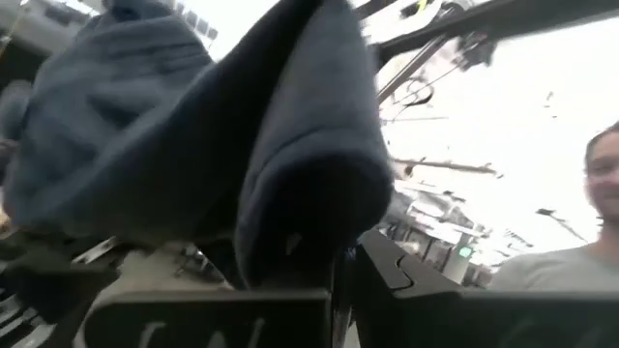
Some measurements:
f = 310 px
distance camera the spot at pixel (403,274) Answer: 0.07 m
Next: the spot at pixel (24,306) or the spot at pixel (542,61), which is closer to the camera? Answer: The spot at pixel (24,306)
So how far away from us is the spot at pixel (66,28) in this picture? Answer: 4.25 m
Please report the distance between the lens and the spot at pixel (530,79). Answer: 2.44 m
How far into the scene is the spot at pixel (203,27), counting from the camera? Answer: 3.65 m
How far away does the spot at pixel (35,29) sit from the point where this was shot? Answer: 4.06 m
